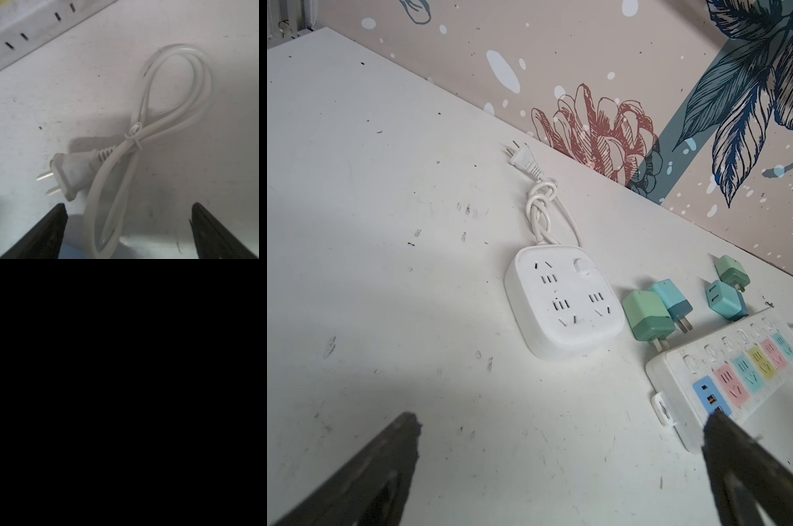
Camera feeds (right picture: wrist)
1. Is my end effector aligned on the white socket cube at x=564, y=304 inside 30 mm? (yes/no)
no
2. Along the gripper's pointing direction, how far is the fingertip plane from the white socket cube at x=564, y=304? Roughly is fine.
Still 145 mm.
